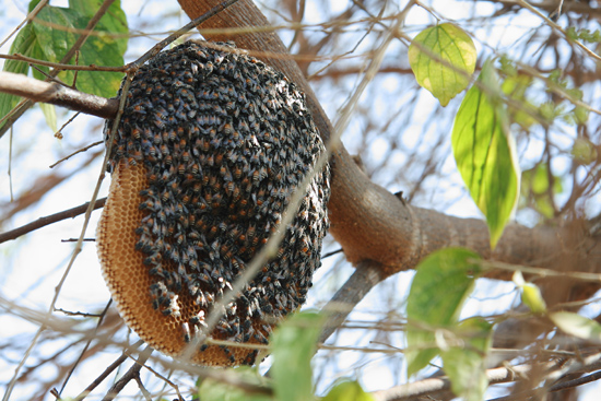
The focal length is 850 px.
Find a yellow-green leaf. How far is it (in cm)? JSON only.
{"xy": [486, 153], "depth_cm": 44.8}
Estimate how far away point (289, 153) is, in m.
0.520
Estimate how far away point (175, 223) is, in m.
0.472
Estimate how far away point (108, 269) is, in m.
0.453
